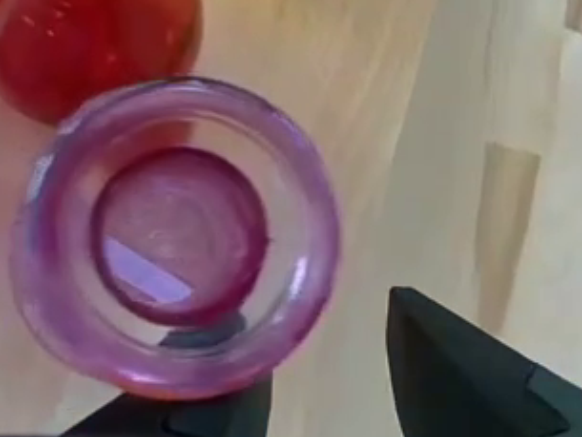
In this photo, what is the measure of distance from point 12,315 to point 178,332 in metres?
0.137

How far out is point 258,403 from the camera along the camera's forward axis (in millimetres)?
83

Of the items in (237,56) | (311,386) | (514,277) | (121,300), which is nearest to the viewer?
(121,300)

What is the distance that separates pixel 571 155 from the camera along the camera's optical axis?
1.024ft

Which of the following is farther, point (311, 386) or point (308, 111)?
point (311, 386)

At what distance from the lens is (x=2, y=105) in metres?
0.198

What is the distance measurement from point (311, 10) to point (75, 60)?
10.1 centimetres

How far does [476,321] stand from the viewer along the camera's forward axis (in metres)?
0.288

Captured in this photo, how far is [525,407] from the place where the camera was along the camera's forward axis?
6.5cm

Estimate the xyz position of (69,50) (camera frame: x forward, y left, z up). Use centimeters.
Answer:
(15.9, 5.8, 4.4)

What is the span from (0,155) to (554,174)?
251 mm

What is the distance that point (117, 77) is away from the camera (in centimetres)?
17.1

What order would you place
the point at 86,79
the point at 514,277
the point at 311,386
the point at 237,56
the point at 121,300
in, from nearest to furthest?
1. the point at 121,300
2. the point at 86,79
3. the point at 237,56
4. the point at 311,386
5. the point at 514,277

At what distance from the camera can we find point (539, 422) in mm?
62

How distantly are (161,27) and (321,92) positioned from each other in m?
0.077

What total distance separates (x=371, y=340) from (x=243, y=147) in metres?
0.203

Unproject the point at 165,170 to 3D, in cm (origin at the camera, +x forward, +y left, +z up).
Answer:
(8.2, 1.7, 0.6)

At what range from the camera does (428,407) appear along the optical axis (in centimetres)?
8.5

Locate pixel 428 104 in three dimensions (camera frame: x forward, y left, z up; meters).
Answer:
(0.292, -0.065, 0.054)

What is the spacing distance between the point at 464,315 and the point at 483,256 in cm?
2.9

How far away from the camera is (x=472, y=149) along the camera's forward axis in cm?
29.6

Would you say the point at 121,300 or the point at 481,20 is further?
the point at 481,20

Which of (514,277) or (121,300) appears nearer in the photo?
(121,300)
